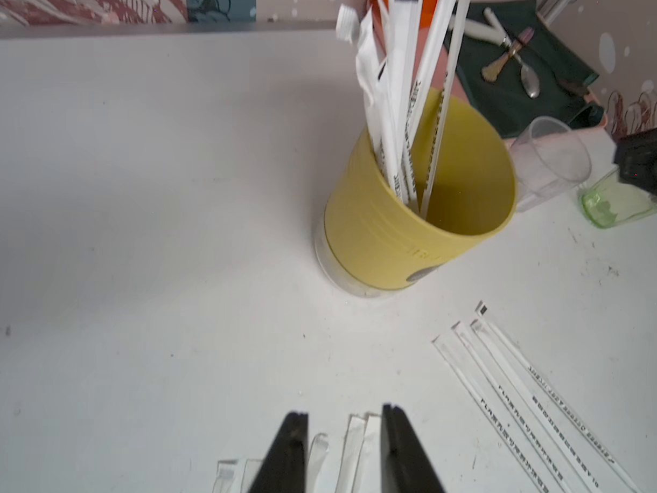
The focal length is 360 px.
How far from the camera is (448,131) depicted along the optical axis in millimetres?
280

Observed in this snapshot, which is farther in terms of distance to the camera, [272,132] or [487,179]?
[272,132]

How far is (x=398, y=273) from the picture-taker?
27.6 cm

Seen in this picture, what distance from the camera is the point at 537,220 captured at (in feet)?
1.51

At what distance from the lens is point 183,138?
366 millimetres

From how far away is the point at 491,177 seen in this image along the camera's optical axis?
266 mm

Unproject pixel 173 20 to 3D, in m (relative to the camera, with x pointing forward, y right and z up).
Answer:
(0.443, -0.192, 0.265)

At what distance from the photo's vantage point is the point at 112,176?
33.2 cm

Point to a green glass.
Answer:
(613, 204)

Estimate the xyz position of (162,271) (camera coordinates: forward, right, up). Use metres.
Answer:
(0.316, -0.139, -0.018)

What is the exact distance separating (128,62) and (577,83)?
0.67 meters

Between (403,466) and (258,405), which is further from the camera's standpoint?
(258,405)

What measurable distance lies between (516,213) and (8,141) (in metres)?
0.54

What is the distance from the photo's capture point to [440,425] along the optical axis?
332mm

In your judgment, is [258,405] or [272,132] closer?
[258,405]

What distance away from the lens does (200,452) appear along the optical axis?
10.99 inches

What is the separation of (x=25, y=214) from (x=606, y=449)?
1.874ft

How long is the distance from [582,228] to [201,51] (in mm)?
533
